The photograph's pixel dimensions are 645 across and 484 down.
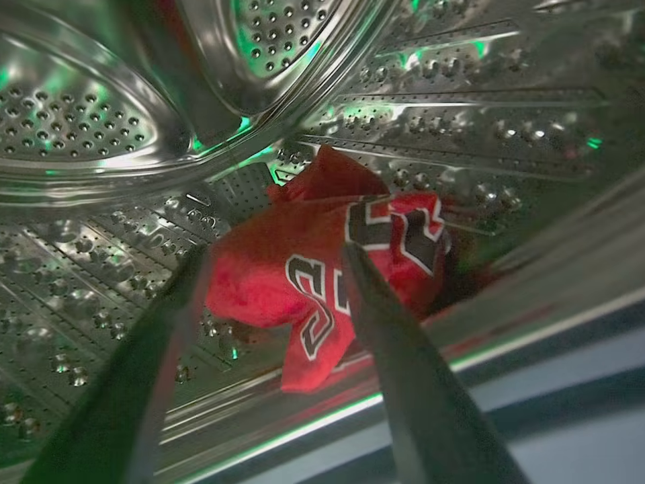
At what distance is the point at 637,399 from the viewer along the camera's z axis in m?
0.127

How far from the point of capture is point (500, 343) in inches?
6.29

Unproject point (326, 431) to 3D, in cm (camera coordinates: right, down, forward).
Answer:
(0.2, 10.0, 17.8)

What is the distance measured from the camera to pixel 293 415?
7.18 inches

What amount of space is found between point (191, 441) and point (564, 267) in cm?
19.9

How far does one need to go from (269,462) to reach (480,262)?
15.3 cm

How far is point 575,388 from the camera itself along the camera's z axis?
0.466ft

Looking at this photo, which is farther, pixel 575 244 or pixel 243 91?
pixel 243 91

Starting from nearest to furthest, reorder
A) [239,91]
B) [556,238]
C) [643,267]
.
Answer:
[643,267]
[556,238]
[239,91]

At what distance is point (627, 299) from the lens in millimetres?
131

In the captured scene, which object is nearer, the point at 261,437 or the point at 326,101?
the point at 261,437

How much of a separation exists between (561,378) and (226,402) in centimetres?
16.3

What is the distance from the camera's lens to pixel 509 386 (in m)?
0.155

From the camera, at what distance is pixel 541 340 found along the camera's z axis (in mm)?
150

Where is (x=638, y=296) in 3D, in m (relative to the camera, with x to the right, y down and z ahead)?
(0.113, 0.019, 0.129)

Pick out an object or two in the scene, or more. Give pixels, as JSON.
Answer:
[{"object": "red jersey", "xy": [282, 275]}, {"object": "steel drum", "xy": [20, 121]}]

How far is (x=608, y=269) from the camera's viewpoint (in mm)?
141
